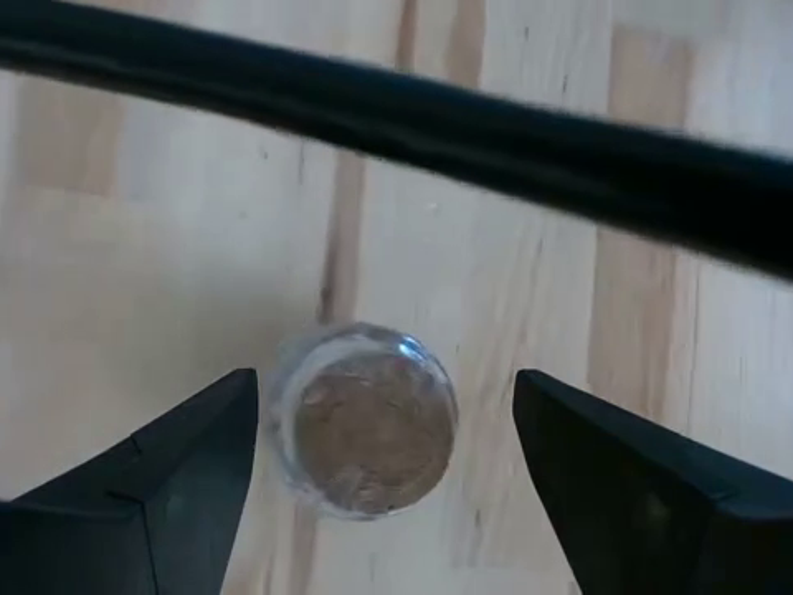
How wide does the small cork-topped jar @ <364, 405> measure, in m?
=> Roughly 0.035 m.
Tell me the distance between the camera and the small cork-topped jar @ <364, 405>. (Unit: m)
=> Roughly 0.099 m.
